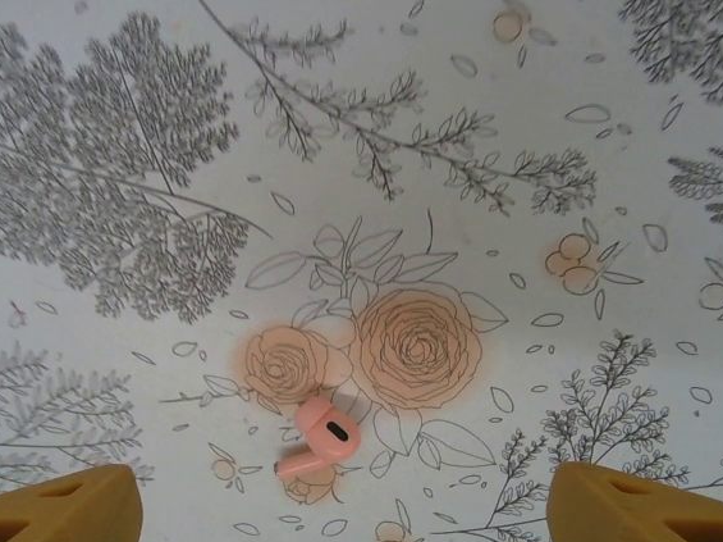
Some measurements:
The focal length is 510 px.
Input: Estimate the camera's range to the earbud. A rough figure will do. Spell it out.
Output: one hundred fifty millimetres
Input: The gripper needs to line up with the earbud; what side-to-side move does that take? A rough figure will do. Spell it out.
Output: left: three millimetres
